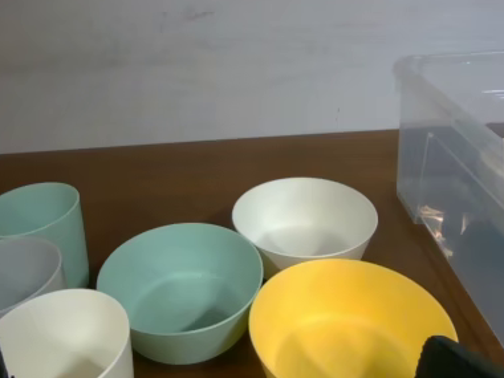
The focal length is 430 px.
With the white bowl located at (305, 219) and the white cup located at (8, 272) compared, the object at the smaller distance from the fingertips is the white cup.
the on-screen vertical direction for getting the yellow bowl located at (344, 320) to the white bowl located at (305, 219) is up
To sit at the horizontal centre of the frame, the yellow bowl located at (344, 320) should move left.
